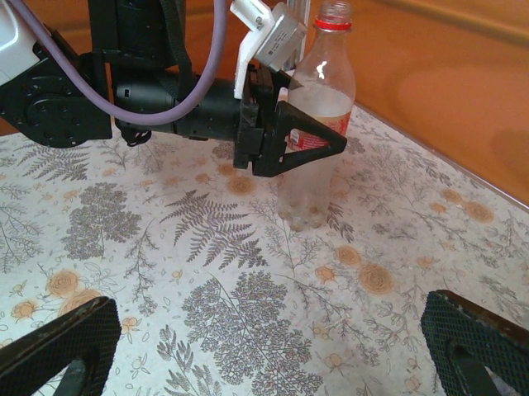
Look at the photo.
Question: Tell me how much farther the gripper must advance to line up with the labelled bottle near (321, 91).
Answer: 22.3 centimetres

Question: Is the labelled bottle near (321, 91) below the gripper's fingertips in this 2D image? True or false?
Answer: false

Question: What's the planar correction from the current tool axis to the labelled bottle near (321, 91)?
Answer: 4.5 centimetres to the right and 3.1 centimetres up

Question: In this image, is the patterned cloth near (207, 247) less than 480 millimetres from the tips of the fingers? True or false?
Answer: true

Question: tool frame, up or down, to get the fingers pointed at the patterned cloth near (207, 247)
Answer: down

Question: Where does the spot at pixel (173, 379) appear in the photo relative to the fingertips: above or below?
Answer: below

